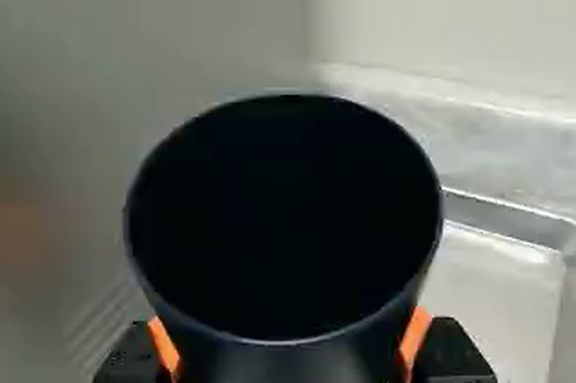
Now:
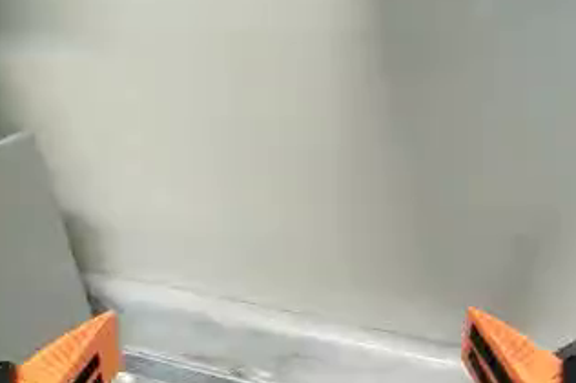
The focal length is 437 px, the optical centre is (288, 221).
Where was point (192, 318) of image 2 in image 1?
[457, 117]
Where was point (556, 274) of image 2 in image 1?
out of view
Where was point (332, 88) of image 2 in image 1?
out of view
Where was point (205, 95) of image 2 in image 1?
out of view
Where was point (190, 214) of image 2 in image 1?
out of view
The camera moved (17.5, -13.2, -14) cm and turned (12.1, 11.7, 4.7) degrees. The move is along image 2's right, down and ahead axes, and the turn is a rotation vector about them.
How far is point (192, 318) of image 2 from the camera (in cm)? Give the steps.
In image 1: (457, 117)
Lens distortion: small
Without the rotation = (457, 117) rotated by (-12.1, -11.7, -4.7) degrees = (353, 205)
Parallax in x = 353 - 192 = 161 px
Pixels from centre = 353 - 288 = 65 px
Depth = (focal length * move right - pixels from centre * move ahead) / parallax = (437 * 17.5 - 65 * (-14)) / 161 = (7647.5 - (-910)) / 161 = 8557.5 / 161 = 53.2 cm
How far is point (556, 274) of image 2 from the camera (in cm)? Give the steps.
In image 1: out of view, so can't triangulate
Depth: about 39.8 cm
